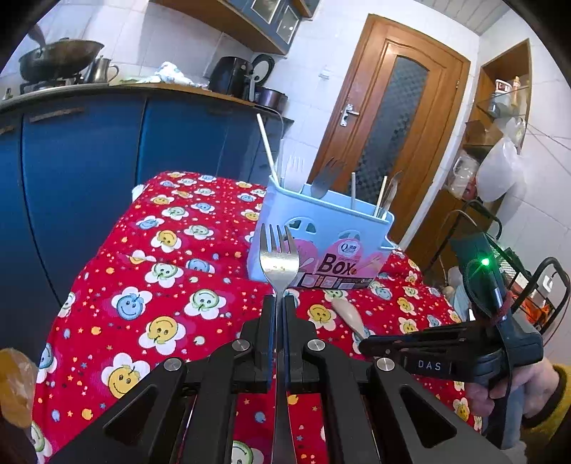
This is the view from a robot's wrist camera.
what is distance of the point at (171, 322) to the camera
In centimetres, please. Reply in plain English. -> Looks like 16.7 cm.
What's the depth to the point at (252, 56)? In centimetres, please. Reply in plain English. -> Somewhere near 126.4 cm.
distance from camera to the point at (350, 257)? In centimetres, please. Reply in plain English. -> About 25.9 cm.
If you measured from the camera, would the point at (438, 308) or the point at (342, 140) be closer? Reply in plain English. -> The point at (438, 308) is closer.
Give me the depth of the point at (247, 161). In centimetres, please. Reply in plain English. -> 124.2 cm, roughly.
Let me check the distance from the point at (252, 56) to the point at (247, 161). In centimetres, please. Reply in plain English. -> The distance is about 100.4 cm.
how far away is the point at (111, 197) from the camera in this shot
In centimetres, please. Reply in plain English. -> Approximately 50.3 cm.
